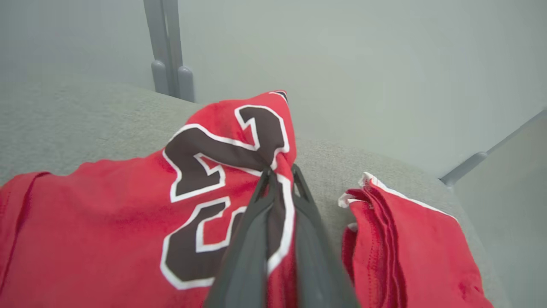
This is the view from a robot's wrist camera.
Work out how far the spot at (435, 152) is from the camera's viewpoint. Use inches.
26.1 inches.

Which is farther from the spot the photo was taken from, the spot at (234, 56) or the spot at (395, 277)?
The spot at (234, 56).

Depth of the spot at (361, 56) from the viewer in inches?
18.9 inches.

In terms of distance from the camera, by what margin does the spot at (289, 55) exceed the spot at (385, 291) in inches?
14.5 inches.

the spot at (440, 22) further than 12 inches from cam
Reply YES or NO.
YES.

